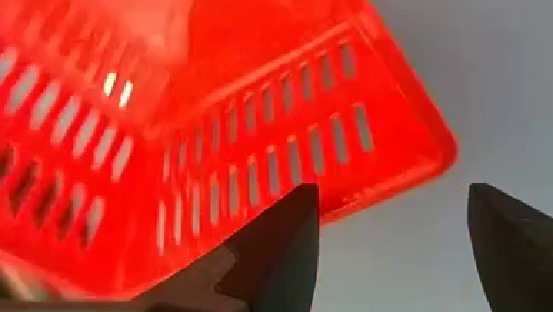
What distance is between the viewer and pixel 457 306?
0.469ft

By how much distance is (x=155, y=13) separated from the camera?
0.162m

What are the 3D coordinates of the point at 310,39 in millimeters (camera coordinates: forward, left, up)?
(145, -11, 37)

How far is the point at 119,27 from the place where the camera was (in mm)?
167

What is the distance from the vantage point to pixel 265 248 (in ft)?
0.249

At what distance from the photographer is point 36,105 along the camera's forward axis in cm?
16.5

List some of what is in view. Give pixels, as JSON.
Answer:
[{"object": "side wall", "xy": [265, 195]}]

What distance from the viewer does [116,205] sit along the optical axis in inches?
6.65

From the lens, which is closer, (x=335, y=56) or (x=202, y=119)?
(x=335, y=56)

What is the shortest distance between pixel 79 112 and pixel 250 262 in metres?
0.123

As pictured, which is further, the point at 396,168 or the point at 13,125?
the point at 13,125

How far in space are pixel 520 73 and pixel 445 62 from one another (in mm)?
21

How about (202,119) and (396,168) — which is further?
(202,119)

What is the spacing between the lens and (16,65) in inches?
6.36

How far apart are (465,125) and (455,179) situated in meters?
0.017

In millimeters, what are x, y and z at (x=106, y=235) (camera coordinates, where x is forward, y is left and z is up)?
(163, 54, -26)

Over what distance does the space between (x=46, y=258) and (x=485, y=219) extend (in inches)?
4.99

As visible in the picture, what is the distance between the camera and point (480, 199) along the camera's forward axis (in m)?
0.091
